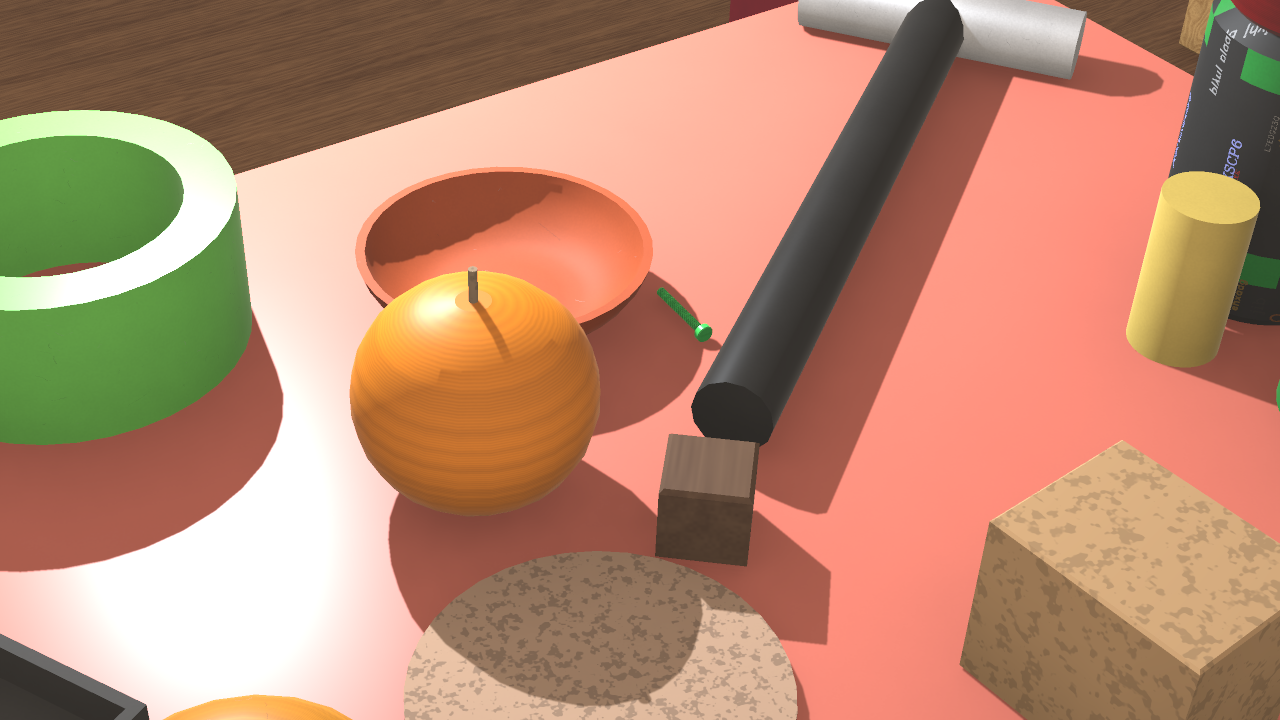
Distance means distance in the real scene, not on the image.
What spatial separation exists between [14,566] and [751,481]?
0.647 feet

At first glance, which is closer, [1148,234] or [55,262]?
[55,262]

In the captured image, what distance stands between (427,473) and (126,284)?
0.105 meters

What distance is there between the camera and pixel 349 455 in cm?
52.0

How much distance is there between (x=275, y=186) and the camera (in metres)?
0.630

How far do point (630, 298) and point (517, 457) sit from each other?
98 mm

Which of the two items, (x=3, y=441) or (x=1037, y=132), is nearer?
(x=3, y=441)

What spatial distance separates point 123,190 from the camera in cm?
57.2

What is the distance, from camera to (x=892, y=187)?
2.111ft

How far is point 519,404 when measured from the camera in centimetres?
46.4

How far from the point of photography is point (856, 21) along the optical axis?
717mm

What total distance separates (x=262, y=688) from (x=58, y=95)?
1984 mm

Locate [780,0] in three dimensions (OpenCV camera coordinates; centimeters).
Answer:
(16.6, -42.4, 213.5)

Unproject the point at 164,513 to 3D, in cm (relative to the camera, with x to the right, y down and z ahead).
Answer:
(-13.1, 4.2, 49.9)

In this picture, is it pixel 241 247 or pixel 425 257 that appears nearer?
pixel 241 247

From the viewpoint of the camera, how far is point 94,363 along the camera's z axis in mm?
506

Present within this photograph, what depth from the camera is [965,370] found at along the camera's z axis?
0.562 m
